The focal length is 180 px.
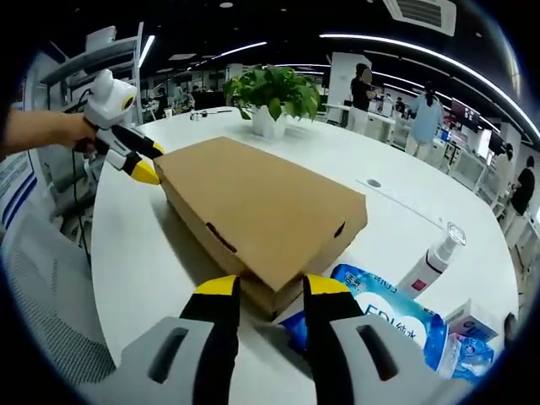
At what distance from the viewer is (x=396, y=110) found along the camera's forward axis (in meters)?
3.917

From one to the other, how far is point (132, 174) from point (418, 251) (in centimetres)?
47.3

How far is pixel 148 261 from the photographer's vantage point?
0.197 metres

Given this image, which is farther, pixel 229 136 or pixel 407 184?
pixel 229 136

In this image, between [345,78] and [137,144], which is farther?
[345,78]

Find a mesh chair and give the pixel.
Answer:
[43, 296]

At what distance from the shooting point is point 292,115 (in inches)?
23.32

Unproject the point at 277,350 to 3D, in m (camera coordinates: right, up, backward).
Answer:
(0.006, -0.147, -0.127)

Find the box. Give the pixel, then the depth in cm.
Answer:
(261, 207), 16.1 cm

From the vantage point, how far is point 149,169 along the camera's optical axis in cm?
21.3

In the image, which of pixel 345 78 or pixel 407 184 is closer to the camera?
pixel 407 184

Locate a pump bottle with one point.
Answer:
(432,256)

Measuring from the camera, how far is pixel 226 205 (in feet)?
0.533

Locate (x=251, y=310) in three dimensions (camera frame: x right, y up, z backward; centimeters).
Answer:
(-2.1, -11.9, -16.2)

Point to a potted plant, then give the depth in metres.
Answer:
[275, 89], 0.516 metres

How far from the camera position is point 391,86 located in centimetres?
415.9

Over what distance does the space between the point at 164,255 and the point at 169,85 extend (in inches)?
275.34

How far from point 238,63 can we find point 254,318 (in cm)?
731.3

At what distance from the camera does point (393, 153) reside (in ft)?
2.153

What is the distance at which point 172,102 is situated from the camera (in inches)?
177.10

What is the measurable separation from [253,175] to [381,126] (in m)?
3.037
